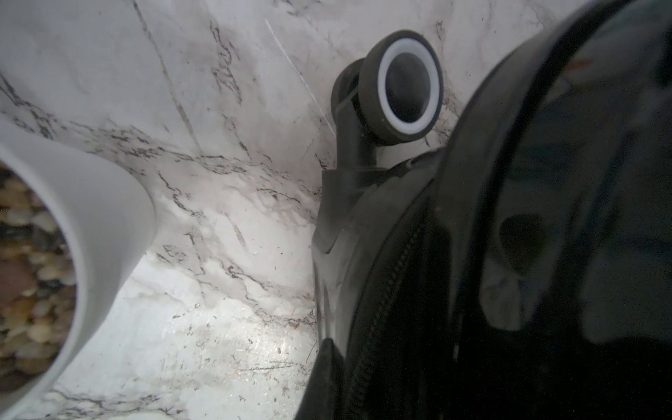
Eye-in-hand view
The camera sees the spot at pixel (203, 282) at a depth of 157 millimeters.
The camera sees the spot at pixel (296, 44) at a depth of 152 millimeters.
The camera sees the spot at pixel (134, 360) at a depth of 151 millimeters.
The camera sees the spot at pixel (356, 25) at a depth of 162 millimeters.
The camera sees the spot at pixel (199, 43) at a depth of 135 millimeters.
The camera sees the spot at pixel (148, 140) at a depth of 135 millimeters.
